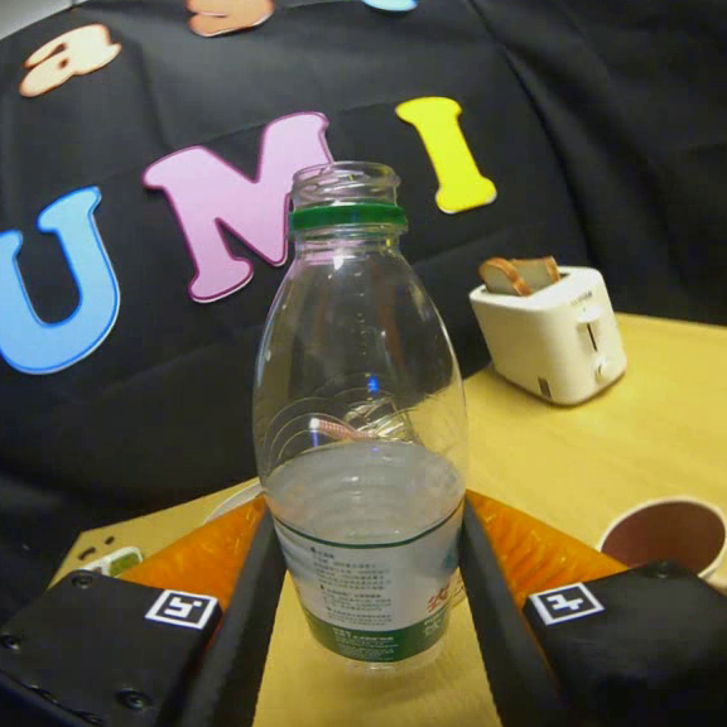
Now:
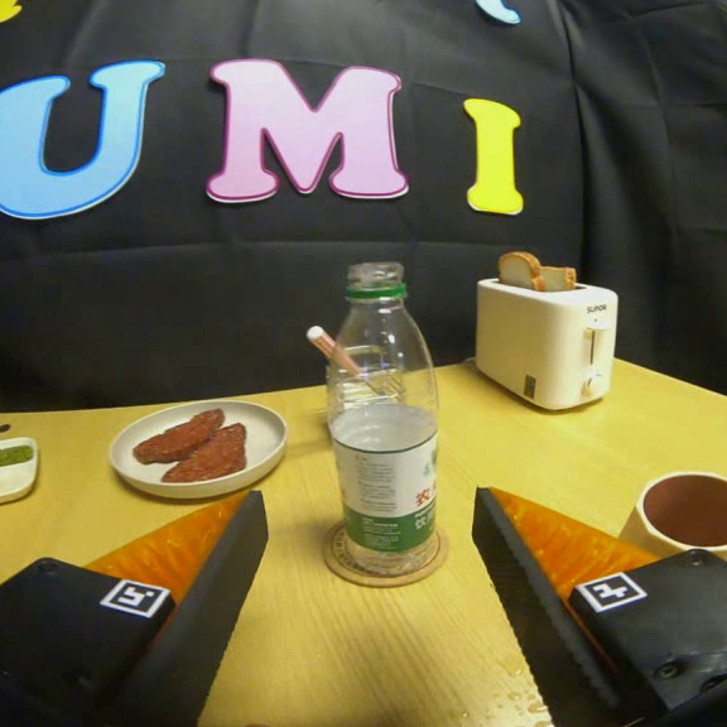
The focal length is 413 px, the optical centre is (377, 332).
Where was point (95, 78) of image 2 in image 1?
[42, 223]
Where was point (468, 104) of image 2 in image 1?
[401, 110]
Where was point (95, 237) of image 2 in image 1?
[113, 367]
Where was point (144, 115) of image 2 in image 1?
[104, 245]
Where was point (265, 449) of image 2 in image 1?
hidden
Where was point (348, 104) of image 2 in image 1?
[285, 160]
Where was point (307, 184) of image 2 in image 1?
[278, 256]
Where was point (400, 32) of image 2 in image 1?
[304, 62]
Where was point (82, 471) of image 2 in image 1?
hidden
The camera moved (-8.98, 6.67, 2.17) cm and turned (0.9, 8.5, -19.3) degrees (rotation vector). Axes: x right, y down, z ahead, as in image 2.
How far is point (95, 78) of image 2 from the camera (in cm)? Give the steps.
Same point in image 1: (42, 223)
Lens distortion: too large to triangulate
Estimated depth ~ 40.3 cm
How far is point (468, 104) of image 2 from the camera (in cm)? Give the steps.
Same point in image 1: (401, 110)
Lens distortion: too large to triangulate
Estimated depth ~ 71.8 cm
